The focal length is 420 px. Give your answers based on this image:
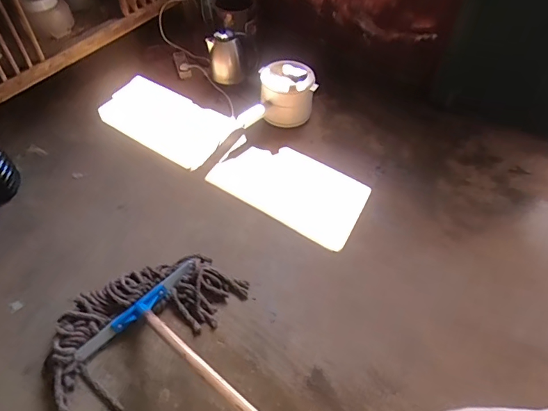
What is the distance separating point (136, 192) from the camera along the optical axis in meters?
1.45

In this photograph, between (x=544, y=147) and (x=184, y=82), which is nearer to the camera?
(x=544, y=147)

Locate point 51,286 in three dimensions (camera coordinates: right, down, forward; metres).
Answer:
(-0.653, 0.237, 1.214)

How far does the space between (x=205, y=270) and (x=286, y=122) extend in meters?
0.70

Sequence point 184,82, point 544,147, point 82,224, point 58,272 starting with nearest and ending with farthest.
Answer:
point 58,272
point 82,224
point 544,147
point 184,82

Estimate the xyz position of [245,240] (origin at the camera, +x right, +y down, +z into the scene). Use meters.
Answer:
(-0.090, 0.113, 1.318)

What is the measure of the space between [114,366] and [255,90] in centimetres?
125.7

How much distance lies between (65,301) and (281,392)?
66.8 cm

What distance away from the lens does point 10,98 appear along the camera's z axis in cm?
156.2

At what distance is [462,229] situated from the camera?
4.520ft

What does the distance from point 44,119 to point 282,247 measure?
108.9cm

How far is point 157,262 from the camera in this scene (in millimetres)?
1298

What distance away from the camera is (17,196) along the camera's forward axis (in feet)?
4.82

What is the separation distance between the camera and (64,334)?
41.51 inches

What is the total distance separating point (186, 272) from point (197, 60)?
123.8 centimetres

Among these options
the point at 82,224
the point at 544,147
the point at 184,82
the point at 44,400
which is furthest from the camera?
the point at 184,82

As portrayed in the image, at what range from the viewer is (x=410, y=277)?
4.174 ft

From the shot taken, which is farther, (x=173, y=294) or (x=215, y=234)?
(x=215, y=234)

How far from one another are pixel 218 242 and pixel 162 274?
0.690 feet

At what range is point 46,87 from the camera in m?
1.65

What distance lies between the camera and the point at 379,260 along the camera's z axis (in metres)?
1.31

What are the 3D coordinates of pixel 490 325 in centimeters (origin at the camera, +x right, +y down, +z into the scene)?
(61.4, 33.9, 118.1)

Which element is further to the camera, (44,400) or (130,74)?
(130,74)
